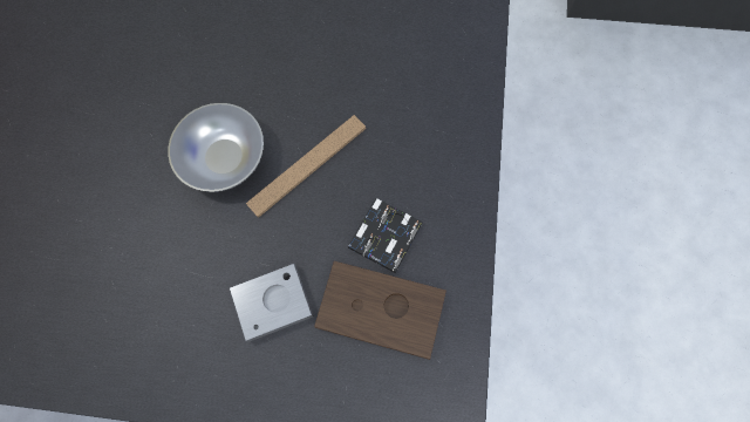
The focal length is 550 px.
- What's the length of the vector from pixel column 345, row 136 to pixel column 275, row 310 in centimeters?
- 31.5cm
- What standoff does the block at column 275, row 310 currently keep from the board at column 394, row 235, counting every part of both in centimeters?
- 9.0cm
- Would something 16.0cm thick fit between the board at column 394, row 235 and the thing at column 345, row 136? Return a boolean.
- False
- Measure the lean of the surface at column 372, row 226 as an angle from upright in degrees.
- 90°
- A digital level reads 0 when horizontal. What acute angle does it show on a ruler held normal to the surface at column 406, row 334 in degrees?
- 90°
